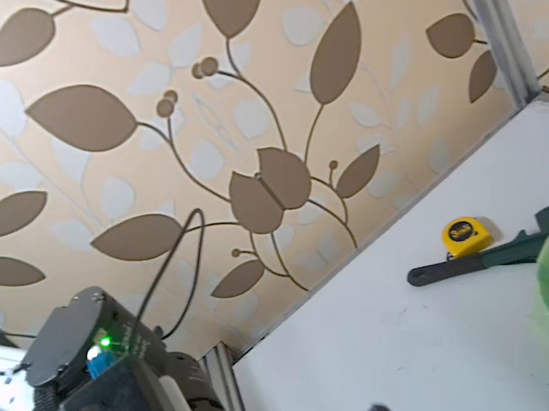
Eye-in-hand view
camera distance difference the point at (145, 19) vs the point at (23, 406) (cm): 25
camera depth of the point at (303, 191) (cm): 79
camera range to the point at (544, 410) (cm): 49
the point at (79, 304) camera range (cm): 25
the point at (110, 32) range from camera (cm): 59
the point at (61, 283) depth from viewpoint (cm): 72
